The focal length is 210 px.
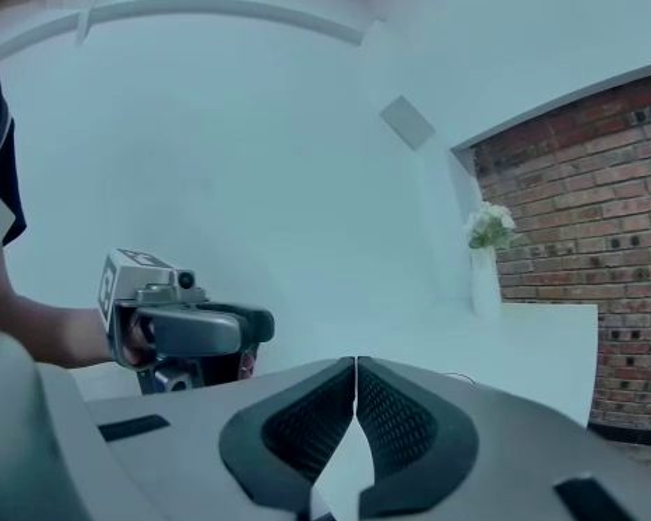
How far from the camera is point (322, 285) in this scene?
61.2cm

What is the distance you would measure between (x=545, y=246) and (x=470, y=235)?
386 mm

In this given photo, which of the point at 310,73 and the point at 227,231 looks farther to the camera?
the point at 310,73

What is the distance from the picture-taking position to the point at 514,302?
69.4cm

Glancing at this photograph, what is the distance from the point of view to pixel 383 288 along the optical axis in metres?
0.707

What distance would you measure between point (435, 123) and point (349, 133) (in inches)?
14.21

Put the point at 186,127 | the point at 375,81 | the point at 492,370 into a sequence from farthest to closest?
the point at 375,81 > the point at 186,127 > the point at 492,370

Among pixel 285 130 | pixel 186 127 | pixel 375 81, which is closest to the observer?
pixel 186 127

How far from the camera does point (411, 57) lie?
66.0cm

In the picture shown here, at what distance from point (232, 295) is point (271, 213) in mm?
235

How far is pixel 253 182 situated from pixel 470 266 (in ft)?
2.675

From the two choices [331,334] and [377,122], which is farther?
[377,122]

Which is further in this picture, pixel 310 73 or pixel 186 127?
pixel 310 73

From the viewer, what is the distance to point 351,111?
69.2cm

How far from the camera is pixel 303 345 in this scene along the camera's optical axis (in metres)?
0.578

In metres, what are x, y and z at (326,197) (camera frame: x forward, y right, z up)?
(0.633, 0.000, 0.193)

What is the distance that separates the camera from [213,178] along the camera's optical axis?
0.500 metres

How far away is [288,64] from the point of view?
591 millimetres

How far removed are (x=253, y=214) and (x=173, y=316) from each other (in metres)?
0.459

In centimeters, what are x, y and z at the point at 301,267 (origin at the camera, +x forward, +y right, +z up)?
(58.9, -6.8, -2.0)

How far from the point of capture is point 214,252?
1.634 ft

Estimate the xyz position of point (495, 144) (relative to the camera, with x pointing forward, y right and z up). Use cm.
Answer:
(62.0, 68.4, 47.6)

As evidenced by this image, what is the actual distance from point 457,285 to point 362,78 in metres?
0.998
